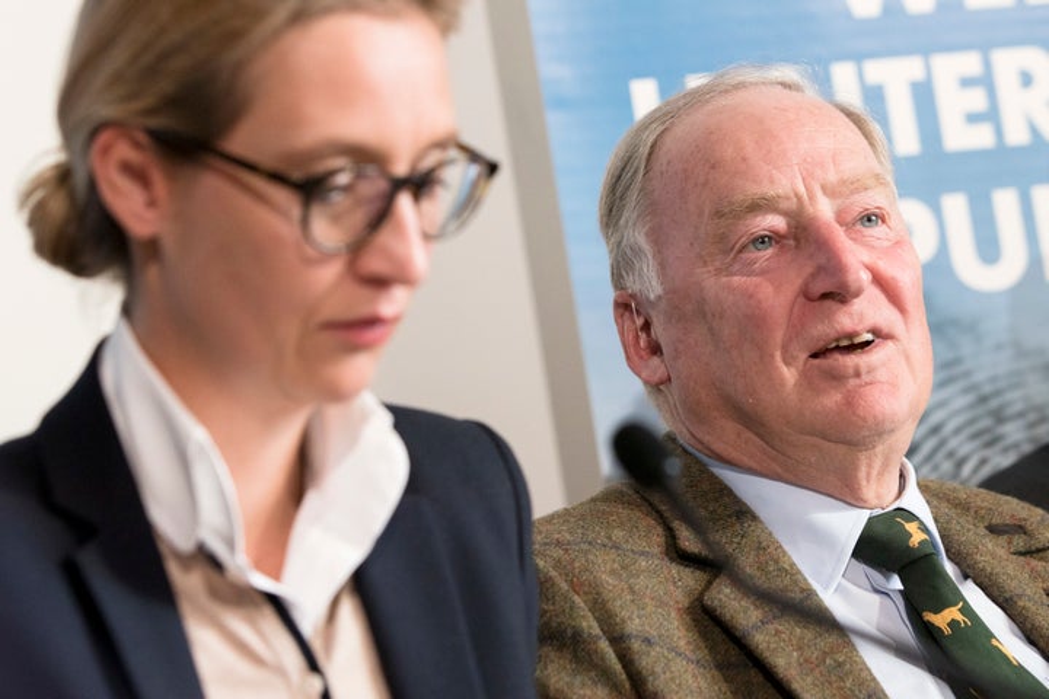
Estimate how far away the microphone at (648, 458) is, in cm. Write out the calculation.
Edge pixels: (616, 428), (672, 484)
Actual size across the line of sight ≈ 3.7 cm
Size in pixels = √((672 − 616)² + (484 − 428)²) = 79 px
Focal length ≈ 2610 px
Distance = focal length × actual size / size in pixels = 2610 × 3.7 / 79 = 122.2 cm
